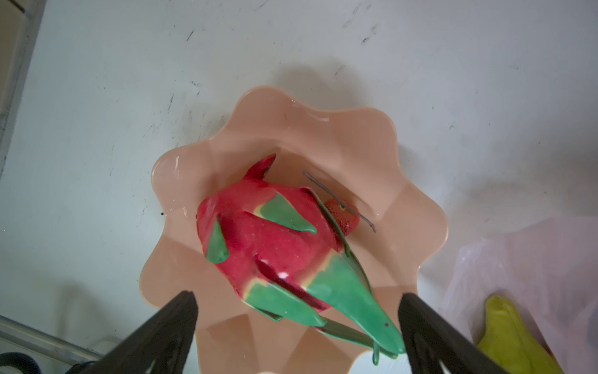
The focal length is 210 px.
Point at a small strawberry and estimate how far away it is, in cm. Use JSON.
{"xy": [343, 215], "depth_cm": 19.3}
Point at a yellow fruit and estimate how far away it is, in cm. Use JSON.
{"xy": [511, 340], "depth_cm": 21.5}
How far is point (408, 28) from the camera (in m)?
0.22
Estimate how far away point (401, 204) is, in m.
0.18
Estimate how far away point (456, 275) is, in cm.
24.1
